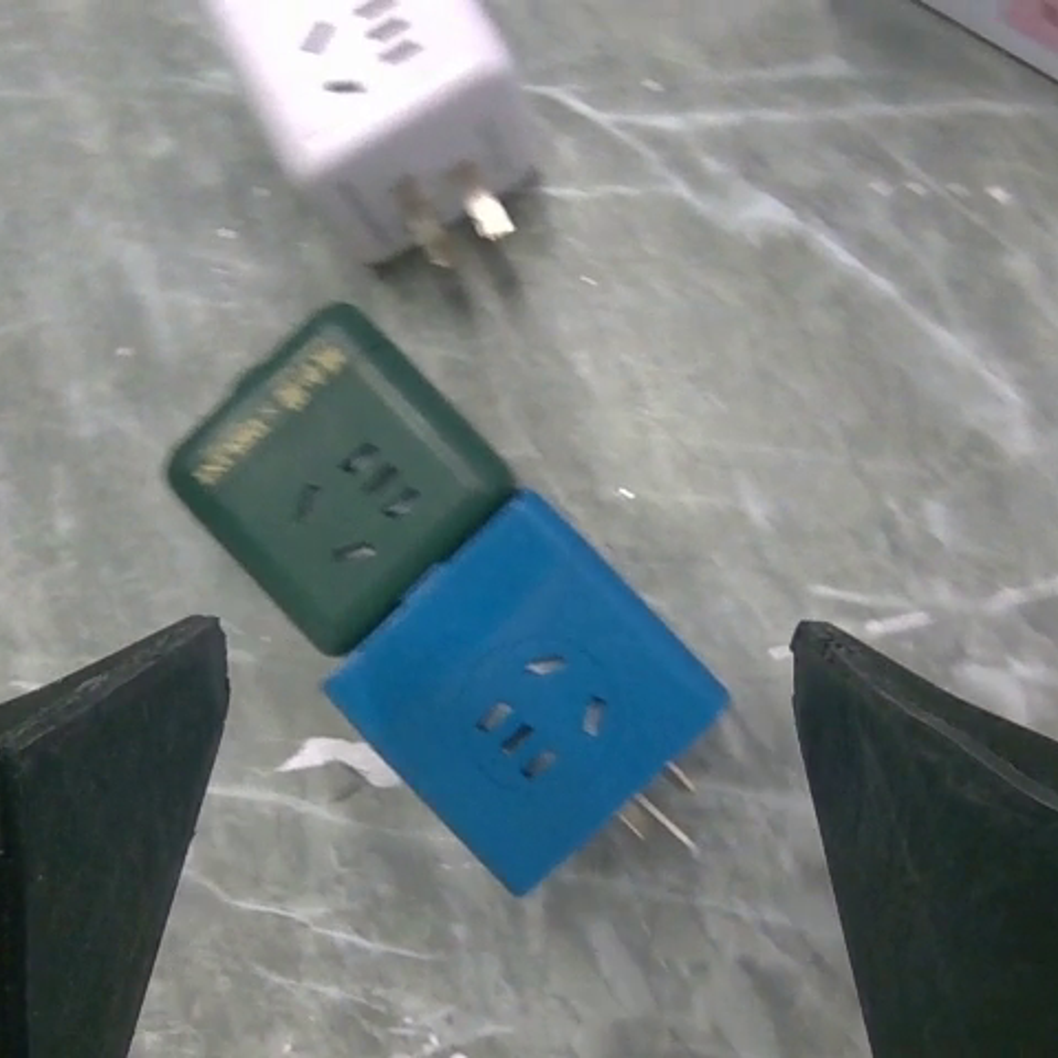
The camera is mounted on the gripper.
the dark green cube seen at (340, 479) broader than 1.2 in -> Yes.
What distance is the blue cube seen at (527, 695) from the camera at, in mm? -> 187 mm.
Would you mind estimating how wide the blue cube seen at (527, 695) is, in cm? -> 6 cm.
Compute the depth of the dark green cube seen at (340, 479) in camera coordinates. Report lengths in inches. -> 8 in.
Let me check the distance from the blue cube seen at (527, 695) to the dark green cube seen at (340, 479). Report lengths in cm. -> 6 cm.
